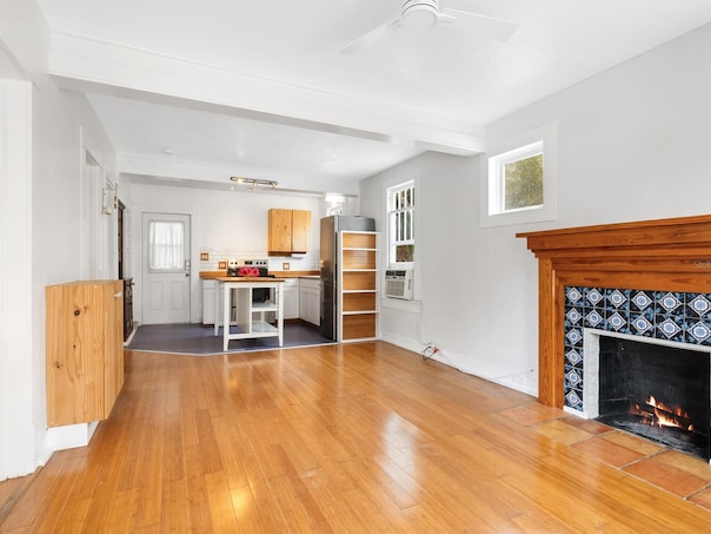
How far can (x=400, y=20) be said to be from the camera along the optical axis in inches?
71.3

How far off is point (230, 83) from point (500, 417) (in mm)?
3250

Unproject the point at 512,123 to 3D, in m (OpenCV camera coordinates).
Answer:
(1.51, -1.38, 3.68)

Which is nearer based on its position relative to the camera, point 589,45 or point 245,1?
point 245,1

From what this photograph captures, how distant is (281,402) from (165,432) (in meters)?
0.89

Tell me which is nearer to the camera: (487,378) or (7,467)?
(7,467)

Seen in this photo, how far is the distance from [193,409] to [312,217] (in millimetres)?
5441

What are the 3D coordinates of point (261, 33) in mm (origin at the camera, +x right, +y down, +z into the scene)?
(-593, -1482, 2453)

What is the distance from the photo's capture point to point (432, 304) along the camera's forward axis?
4887 millimetres

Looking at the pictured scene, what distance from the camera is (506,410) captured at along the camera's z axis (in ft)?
10.1

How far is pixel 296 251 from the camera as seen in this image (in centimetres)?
777

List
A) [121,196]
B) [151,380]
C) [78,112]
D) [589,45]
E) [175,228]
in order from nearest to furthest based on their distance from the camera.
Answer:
[589,45], [78,112], [151,380], [121,196], [175,228]

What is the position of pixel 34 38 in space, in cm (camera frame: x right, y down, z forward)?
(-176, -125, 214)

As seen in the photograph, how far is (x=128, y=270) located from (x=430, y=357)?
505 cm

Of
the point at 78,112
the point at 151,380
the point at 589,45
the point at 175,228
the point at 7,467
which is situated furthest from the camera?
the point at 175,228

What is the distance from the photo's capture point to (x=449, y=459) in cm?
230

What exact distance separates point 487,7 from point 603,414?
2.93 meters

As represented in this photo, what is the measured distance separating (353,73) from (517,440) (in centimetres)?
287

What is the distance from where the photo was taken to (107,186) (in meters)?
4.41

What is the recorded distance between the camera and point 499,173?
3965 mm

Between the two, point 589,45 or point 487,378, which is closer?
point 589,45

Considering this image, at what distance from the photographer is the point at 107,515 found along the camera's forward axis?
70.3 inches

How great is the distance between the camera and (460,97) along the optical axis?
11.0ft
